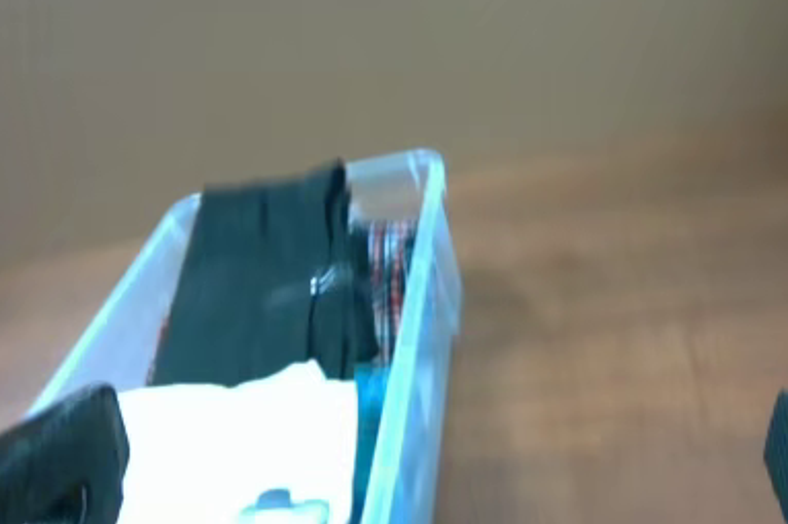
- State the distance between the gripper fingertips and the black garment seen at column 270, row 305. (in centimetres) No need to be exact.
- around 42 centimetres
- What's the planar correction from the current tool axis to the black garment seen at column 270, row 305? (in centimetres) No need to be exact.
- left by 14 centimetres; down by 22 centimetres
